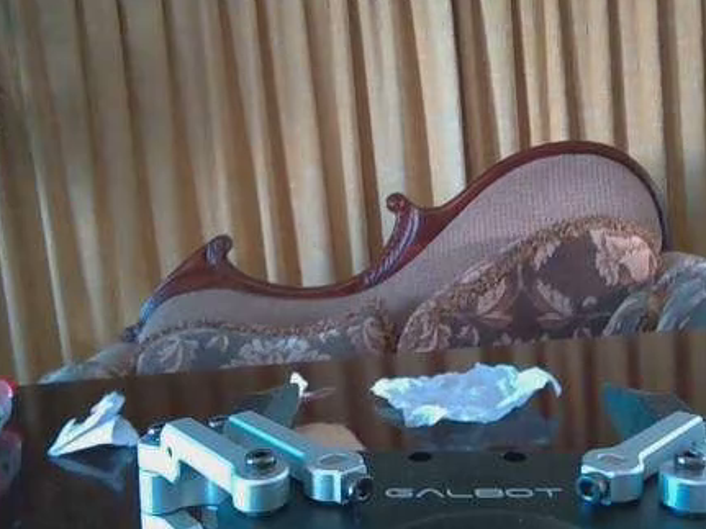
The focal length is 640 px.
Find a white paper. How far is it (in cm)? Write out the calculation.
Pixel: (480, 395)
Edges: (387, 399), (559, 387)
Span in pixels = sqrt((559 - 387)^2 + (399 - 387)^2) = 172 px
Real span ≈ 16.8 cm
Depth = focal length * real span / span in pixels = 640 * 16.8 / 172 = 62.5 cm
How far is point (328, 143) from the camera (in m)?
2.480
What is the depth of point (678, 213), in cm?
251.5
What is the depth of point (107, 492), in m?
0.508
